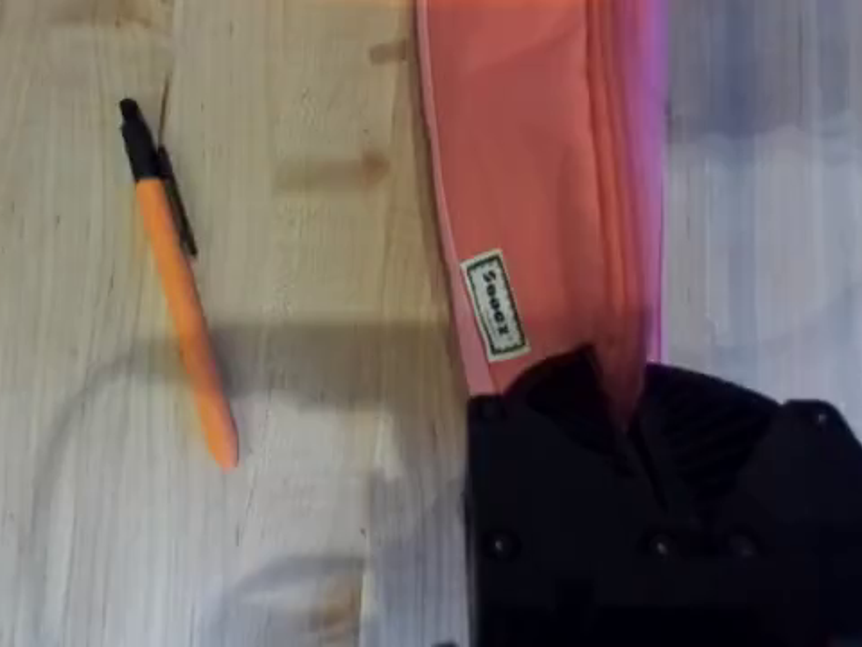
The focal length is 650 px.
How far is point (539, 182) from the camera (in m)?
0.19
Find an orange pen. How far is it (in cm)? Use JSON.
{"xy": [182, 324], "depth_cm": 24.6}
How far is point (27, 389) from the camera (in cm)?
24.2
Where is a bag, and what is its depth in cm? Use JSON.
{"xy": [541, 164], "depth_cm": 19.3}
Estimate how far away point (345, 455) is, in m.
0.25
